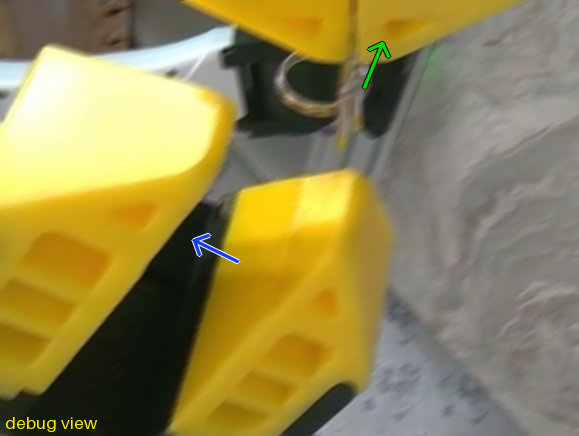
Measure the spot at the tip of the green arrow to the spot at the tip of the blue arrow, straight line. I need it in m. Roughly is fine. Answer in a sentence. My estimate is 0.10 meters.
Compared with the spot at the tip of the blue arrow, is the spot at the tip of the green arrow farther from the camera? no
